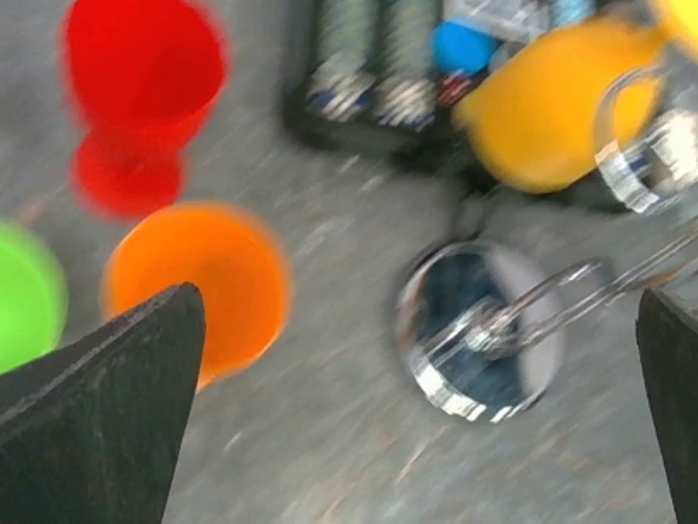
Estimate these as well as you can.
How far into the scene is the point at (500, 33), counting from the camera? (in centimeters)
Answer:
60.0 centimeters
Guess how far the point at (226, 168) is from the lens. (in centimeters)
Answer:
55.3 centimeters
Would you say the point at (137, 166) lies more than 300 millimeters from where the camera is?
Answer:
Yes
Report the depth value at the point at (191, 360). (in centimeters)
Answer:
14.7 centimeters
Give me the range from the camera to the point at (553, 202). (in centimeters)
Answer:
62.8 centimeters
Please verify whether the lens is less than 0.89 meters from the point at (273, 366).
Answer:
Yes
